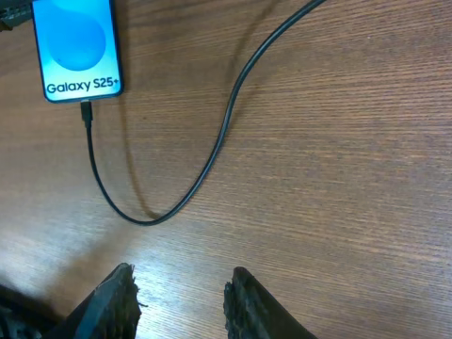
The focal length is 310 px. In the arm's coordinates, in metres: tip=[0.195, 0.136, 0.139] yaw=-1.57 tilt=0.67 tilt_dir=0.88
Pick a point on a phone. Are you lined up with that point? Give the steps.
Phone: at (74, 23)
Where the gripper would land if lowered straight down: (292, 213)
Offset right in the picture ≈ -0.179 m
Offset up in the picture ≈ 0.161 m
Picture right, in the arm's axes = (cos(yaw), sin(yaw)) = (cos(-1.57), sin(-1.57)) = (0.001, -1.000)
Picture up, in the arm's axes = (-sin(yaw), cos(yaw)) = (1.000, 0.001)
Move = offset right × picture right + offset up × picture up = -0.179 × (0.001, -1.000) + 0.161 × (1.000, 0.001) = (0.161, 0.179) m
Target = tip + move = (0.195, 0.136) + (0.161, 0.179) = (0.356, 0.315) m
Length of the move = √(0.161² + 0.179²) = 0.241 m
Lined up (within 0.02 m)? 0.241 ≥ 0.02, so no
